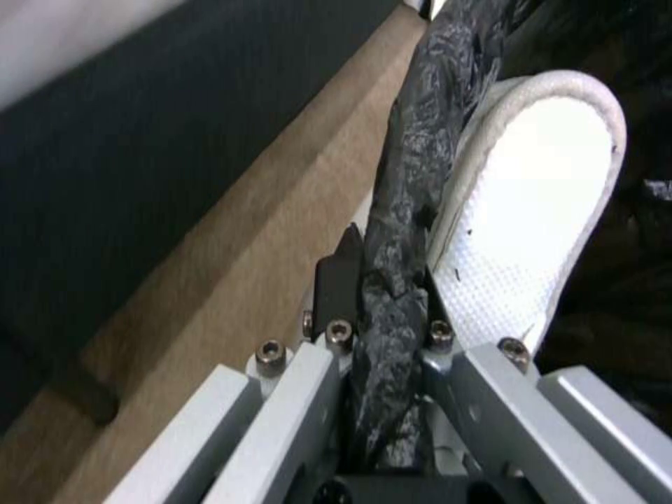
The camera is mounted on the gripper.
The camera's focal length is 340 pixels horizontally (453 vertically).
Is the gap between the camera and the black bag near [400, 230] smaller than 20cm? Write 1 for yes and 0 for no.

1

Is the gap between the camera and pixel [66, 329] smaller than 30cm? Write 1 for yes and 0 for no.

1

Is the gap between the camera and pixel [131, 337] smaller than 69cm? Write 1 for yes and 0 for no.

1

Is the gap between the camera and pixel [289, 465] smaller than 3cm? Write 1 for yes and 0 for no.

0

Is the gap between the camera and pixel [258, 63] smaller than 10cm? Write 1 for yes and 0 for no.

0

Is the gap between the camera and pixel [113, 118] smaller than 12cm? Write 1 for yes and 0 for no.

0

